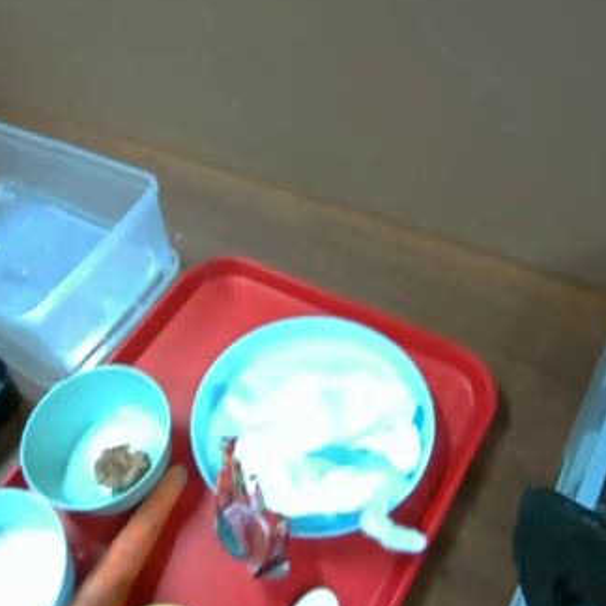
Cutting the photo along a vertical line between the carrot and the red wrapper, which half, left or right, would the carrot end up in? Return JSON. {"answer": "left"}
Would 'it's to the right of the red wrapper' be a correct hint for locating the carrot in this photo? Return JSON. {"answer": "no"}
